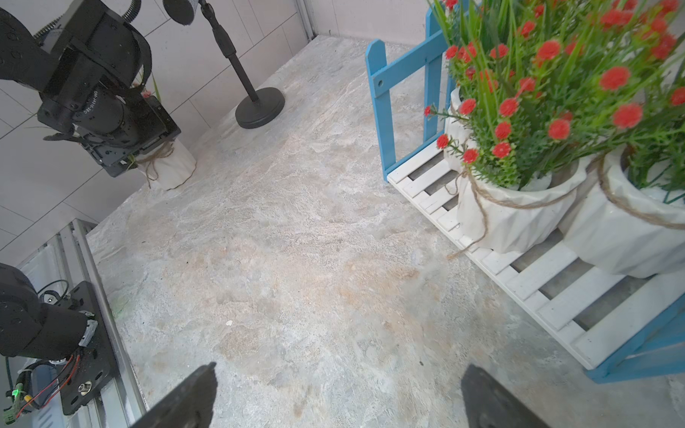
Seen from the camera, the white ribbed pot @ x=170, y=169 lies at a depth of 508mm.
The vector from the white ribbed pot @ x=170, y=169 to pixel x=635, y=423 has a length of 692mm.
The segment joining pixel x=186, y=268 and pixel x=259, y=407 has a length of 245mm.
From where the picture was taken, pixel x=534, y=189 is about 210mm away.
